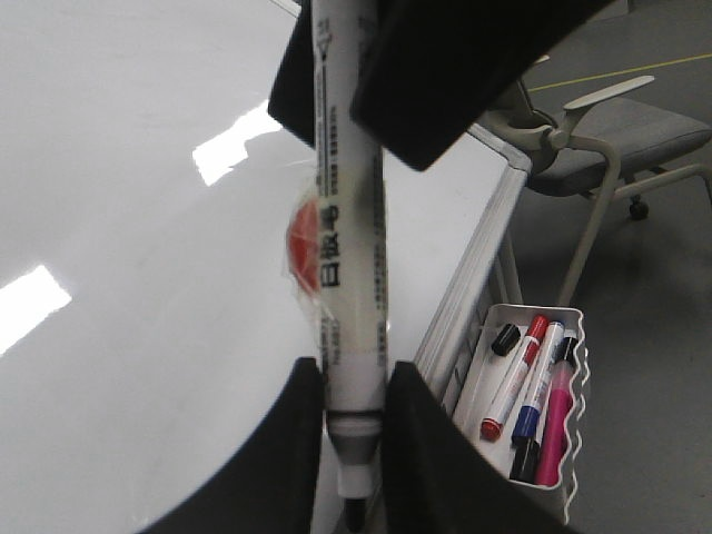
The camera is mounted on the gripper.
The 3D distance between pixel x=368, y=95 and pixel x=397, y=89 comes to 0.6 centimetres.
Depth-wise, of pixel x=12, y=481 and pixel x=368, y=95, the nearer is pixel x=368, y=95.
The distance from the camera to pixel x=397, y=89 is 11.0 centimetres.
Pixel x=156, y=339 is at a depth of 22.6 centimetres.
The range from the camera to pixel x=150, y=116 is 31.5 centimetres.
